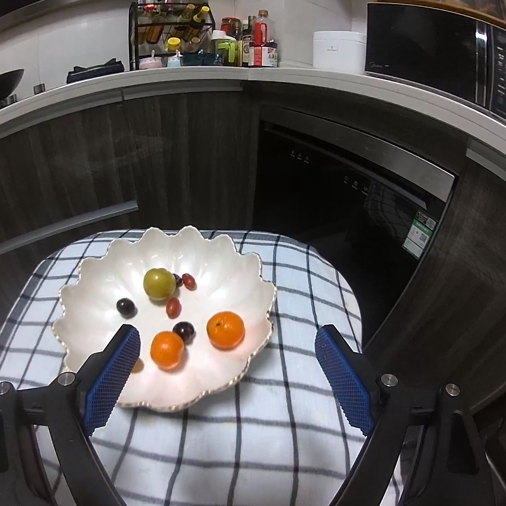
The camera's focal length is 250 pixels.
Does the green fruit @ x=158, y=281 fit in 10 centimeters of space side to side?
Yep.
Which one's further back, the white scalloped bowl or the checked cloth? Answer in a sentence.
The white scalloped bowl is further away.
